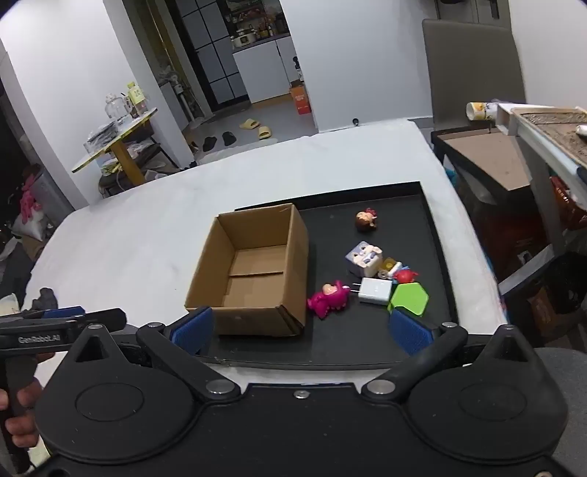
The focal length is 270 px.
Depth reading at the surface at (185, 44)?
about 2.41 m

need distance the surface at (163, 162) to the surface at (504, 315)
about 2.12 m

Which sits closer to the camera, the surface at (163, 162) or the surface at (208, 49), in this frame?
the surface at (163, 162)

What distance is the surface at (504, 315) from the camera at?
about 0.31 m

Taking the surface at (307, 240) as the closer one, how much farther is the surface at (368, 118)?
about 1.14 m

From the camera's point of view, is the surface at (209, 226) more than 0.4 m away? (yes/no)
yes

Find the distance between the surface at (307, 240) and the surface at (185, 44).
about 3.35 m

